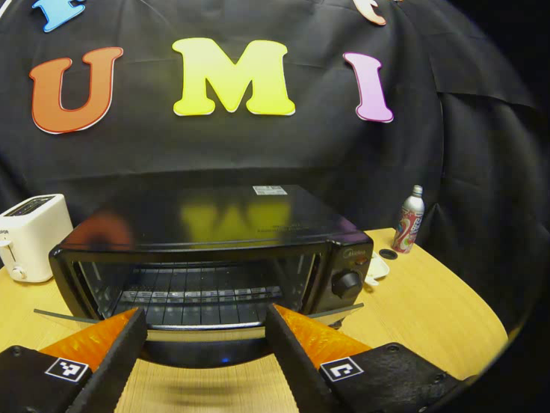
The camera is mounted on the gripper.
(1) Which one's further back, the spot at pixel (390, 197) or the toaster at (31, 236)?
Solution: The spot at pixel (390, 197).
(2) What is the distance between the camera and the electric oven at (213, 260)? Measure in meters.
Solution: Around 0.182 meters.
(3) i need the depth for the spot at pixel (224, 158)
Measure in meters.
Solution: Around 0.583 meters.
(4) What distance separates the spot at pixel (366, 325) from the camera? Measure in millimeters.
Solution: Around 310 millimeters.
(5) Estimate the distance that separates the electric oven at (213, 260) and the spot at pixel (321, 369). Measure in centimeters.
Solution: Around 13.3 centimeters.
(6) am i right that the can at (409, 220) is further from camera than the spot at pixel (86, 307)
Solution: Yes.
